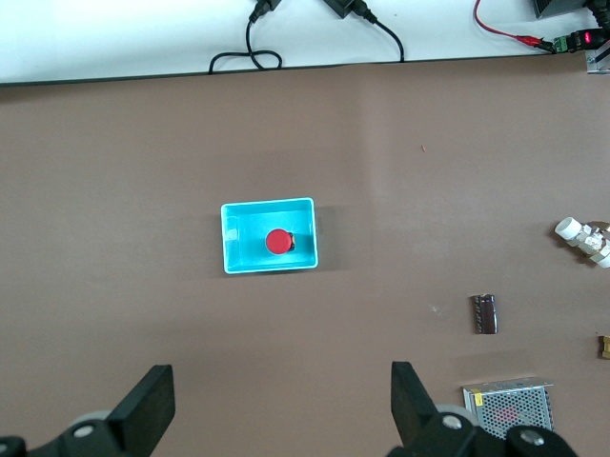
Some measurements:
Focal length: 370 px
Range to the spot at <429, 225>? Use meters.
about 0.628 m

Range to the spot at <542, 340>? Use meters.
about 0.608 m

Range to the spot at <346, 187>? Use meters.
about 0.638 m

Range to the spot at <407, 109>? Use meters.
about 0.644 m

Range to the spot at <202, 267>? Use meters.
about 0.637 m

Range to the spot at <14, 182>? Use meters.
about 0.659 m

